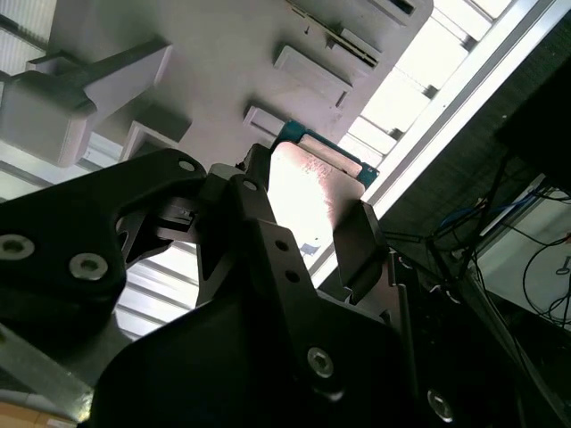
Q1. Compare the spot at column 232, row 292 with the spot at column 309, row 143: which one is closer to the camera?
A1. That's the spot at column 232, row 292.

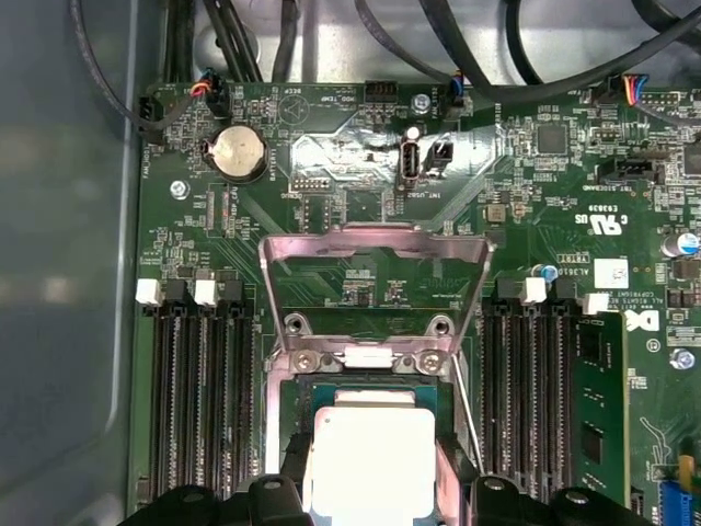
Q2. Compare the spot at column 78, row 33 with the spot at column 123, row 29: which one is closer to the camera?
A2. That's the spot at column 78, row 33.

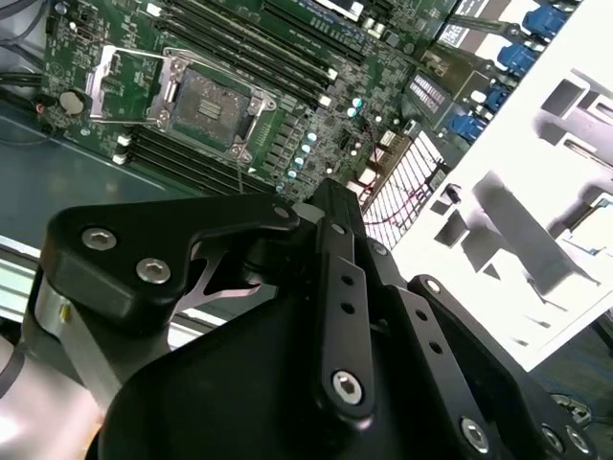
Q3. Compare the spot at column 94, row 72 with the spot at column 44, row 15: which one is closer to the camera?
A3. That's the spot at column 94, row 72.

